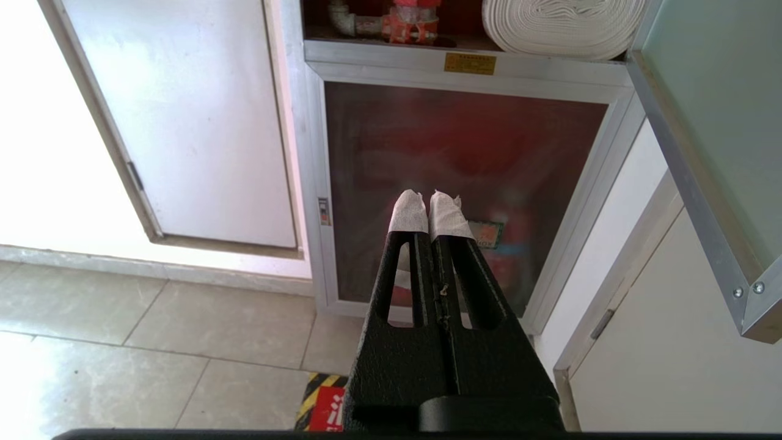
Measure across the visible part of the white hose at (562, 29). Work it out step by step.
Physical span ≈ 25.5 cm
Endpoints: (486, 29), (635, 29)
Span in pixels = 635 - 486 = 149 px
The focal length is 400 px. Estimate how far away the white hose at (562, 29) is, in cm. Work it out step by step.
Distance from the camera = focal length × physical span / span in pixels = 400 × 25.5 / 149 = 68.5 cm
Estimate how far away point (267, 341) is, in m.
1.33
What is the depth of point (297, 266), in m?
1.40
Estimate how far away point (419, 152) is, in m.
0.85
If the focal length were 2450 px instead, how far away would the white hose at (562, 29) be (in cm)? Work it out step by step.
Distance from the camera = focal length × physical span / span in pixels = 2450 × 25.5 / 149 = 419.3 cm
